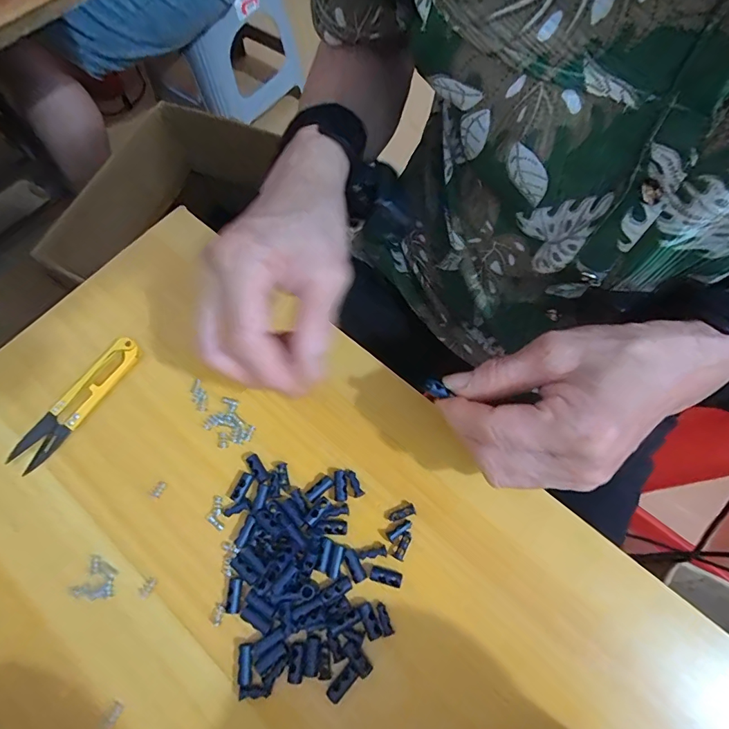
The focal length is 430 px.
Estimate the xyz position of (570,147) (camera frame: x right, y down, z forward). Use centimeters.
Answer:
(10.6, -11.2, 22.4)

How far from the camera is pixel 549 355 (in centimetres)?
20.5

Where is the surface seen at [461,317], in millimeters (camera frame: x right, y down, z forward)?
(85, -41, 380)

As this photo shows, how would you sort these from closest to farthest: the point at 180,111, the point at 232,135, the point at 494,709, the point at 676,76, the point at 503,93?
the point at 676,76 < the point at 503,93 < the point at 494,709 < the point at 180,111 < the point at 232,135

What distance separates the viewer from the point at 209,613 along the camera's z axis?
0.822 ft

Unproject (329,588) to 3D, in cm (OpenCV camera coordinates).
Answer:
(-2.0, 12.9, 24.8)

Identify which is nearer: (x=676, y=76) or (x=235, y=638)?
(x=676, y=76)

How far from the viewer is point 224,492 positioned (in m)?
0.273

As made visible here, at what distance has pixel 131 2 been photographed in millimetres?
714

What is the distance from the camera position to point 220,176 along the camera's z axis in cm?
90.5

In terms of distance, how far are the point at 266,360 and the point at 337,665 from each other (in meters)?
0.172

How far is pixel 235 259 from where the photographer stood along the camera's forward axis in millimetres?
200

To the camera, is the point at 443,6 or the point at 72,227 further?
the point at 72,227

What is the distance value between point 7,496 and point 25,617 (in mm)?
74

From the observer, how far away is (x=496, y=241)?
1.048 feet

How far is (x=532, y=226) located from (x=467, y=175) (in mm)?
70

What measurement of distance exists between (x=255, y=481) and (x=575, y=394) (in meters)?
0.190

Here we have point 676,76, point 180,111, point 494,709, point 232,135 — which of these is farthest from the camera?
point 232,135

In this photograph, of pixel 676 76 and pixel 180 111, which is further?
pixel 180 111

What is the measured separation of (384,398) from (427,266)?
0.147m

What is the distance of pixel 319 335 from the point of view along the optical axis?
0.234 meters

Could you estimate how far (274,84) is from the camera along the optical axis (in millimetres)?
1033

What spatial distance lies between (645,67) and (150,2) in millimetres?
887
